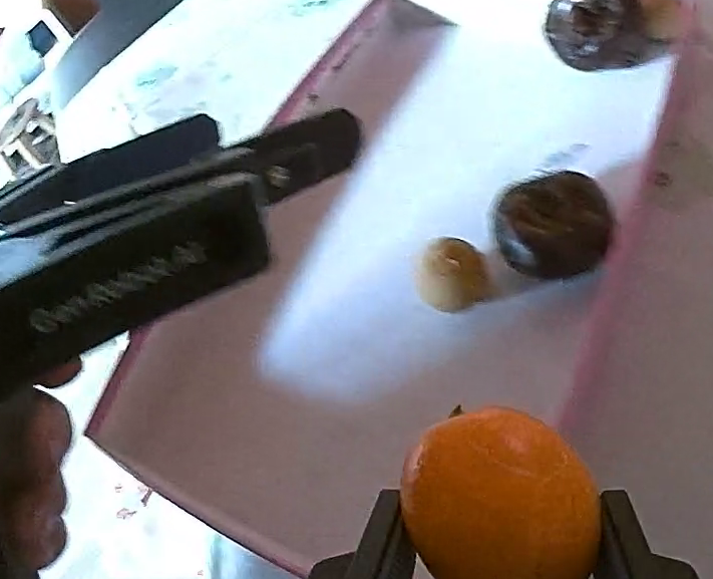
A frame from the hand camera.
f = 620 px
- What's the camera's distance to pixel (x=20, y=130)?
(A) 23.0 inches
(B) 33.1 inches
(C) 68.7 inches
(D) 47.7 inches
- (C)
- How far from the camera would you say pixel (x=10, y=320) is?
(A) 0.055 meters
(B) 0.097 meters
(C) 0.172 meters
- (B)
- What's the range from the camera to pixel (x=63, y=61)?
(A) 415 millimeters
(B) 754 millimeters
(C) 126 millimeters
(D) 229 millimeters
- (B)
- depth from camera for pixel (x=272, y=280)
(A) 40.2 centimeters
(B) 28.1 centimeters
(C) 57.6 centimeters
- (B)
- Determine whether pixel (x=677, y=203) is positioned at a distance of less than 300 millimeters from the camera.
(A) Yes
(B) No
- (A)
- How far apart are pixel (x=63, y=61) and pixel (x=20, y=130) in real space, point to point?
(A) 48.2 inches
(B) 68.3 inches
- (A)
